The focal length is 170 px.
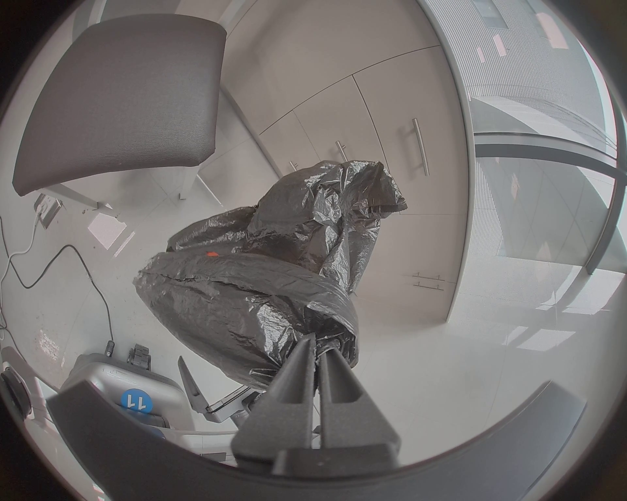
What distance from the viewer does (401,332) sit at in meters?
0.94

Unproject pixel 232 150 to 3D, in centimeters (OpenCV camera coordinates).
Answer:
(-34.8, -43.3, 62.9)

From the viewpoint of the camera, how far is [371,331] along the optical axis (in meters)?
1.05

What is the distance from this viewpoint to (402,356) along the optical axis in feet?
2.74

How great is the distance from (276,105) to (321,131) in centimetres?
18.8

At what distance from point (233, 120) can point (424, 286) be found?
119.3 centimetres

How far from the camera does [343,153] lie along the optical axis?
477mm

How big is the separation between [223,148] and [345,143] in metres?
0.51

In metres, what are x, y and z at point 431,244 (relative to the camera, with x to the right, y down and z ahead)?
(0.437, -0.020, 0.547)

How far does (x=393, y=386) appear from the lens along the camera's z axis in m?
0.74

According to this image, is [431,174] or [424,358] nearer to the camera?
[431,174]

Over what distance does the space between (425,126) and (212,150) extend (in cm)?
45.6

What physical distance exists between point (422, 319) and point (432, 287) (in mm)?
354

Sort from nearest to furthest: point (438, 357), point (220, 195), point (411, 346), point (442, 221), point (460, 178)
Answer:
1. point (460, 178)
2. point (442, 221)
3. point (220, 195)
4. point (438, 357)
5. point (411, 346)

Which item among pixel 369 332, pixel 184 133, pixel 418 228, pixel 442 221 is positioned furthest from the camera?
pixel 369 332

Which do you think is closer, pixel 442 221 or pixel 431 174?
pixel 431 174

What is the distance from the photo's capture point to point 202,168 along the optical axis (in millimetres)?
556

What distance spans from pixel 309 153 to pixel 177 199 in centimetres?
51.2

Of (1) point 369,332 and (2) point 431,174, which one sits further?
(1) point 369,332

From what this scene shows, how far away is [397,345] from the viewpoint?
2.940ft

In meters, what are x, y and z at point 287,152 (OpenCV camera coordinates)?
(-0.097, -0.377, 0.594)

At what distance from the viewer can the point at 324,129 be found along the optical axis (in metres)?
0.45

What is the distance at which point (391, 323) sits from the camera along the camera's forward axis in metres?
1.01
